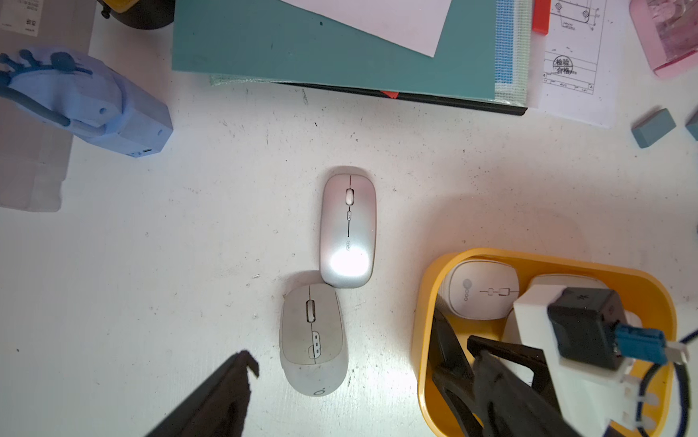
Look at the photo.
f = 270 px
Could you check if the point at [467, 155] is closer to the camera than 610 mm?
yes
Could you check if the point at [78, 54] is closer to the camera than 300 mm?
yes
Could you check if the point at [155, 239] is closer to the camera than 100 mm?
no
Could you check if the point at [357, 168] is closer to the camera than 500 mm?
yes
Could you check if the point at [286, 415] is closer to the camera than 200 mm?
no
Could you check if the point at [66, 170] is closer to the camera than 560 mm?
yes
